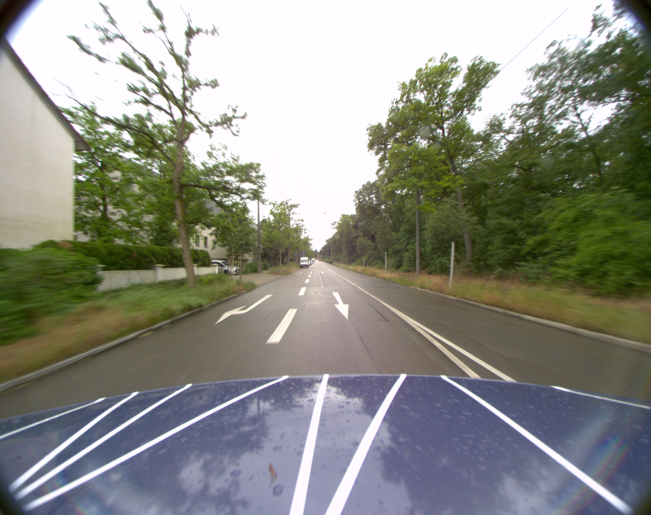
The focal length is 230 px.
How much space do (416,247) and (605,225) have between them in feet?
61.0

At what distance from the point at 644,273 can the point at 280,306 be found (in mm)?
13148

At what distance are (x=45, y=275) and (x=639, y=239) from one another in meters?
17.2

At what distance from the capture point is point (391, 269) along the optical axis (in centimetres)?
3499

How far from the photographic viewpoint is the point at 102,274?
979cm

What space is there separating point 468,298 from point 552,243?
7689mm

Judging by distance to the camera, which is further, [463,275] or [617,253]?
[463,275]

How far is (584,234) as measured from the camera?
10.3 meters

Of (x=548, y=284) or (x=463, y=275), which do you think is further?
(x=463, y=275)

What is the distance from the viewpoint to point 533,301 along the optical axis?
251 inches

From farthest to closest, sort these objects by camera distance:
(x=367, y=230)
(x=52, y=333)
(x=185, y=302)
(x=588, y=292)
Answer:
(x=367, y=230)
(x=588, y=292)
(x=185, y=302)
(x=52, y=333)

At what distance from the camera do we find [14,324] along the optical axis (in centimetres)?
384

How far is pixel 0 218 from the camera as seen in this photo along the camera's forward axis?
9.48m

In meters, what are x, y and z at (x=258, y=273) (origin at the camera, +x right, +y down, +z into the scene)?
(-8.87, 1.70, 29.83)

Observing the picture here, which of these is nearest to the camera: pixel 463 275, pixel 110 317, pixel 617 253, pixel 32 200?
pixel 110 317

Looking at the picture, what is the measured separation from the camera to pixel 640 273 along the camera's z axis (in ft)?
26.8

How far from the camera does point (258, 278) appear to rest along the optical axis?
868 inches

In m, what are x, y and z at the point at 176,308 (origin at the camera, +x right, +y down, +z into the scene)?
(-4.34, 1.40, 6.61)

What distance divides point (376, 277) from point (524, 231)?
11.3 m

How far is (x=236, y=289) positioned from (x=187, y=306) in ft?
13.4

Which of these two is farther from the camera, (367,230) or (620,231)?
(367,230)

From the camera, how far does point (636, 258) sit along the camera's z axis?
8153 mm

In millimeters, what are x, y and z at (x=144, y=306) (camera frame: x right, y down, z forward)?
(-5149, 1299, 6447)
